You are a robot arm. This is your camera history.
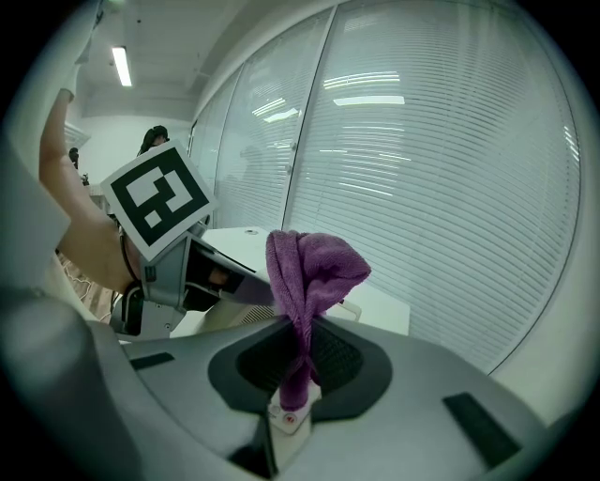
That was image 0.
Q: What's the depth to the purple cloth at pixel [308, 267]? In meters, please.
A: The depth is 0.105 m.
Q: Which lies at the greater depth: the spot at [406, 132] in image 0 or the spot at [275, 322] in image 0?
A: It would be the spot at [406, 132] in image 0.
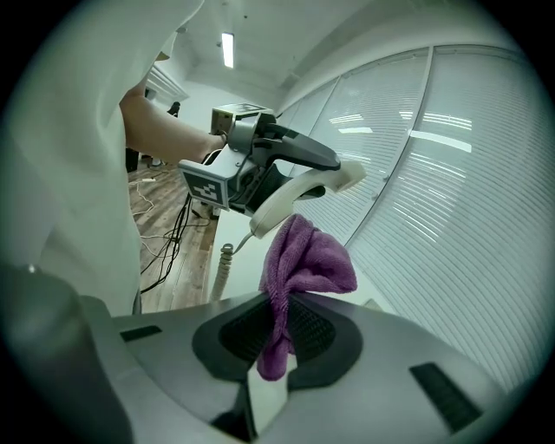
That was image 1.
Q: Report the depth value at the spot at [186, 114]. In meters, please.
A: Looks like 2.479 m.
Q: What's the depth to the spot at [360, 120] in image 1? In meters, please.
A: Approximately 0.717 m.
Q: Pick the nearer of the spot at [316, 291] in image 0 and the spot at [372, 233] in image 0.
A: Closer: the spot at [316, 291] in image 0
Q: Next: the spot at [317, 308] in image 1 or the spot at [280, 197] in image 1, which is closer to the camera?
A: the spot at [317, 308] in image 1
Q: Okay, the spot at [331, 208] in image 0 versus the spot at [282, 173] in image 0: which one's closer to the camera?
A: The spot at [331, 208] in image 0 is in front.
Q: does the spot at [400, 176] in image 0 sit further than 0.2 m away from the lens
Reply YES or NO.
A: YES
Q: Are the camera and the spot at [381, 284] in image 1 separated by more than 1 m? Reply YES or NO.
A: NO
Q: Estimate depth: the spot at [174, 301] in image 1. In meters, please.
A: About 0.649 m from the camera.
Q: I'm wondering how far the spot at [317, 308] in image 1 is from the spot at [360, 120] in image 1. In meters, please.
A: About 1.176 m.
